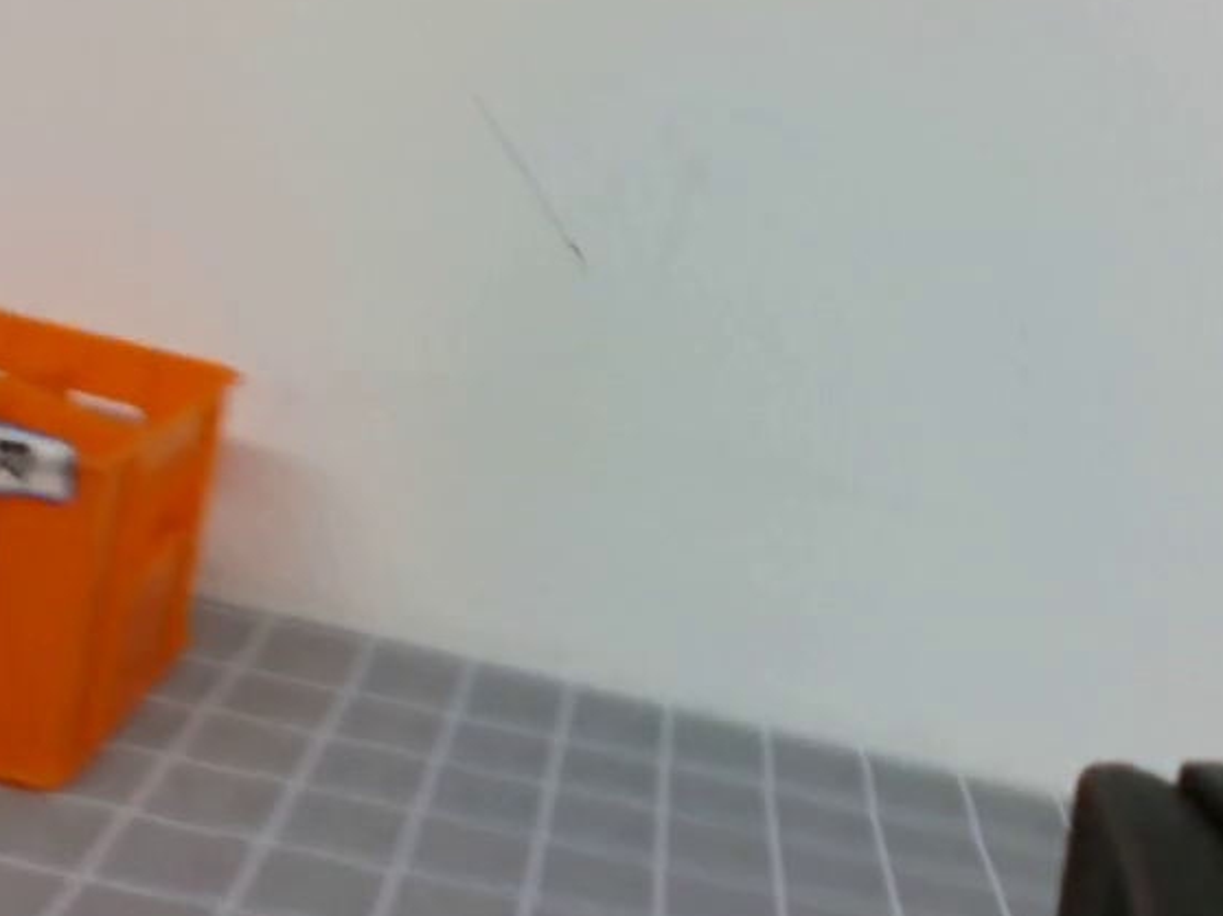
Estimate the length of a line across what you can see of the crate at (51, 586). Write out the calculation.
Real size: about 18.4 cm
Edges: (6, 782), (89, 333)
Apparent size = sqrt((89 - 6)^2 + (782 - 333)^2) = 457 px
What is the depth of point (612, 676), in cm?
64.0
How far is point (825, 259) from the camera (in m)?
0.570
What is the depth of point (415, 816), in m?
0.514
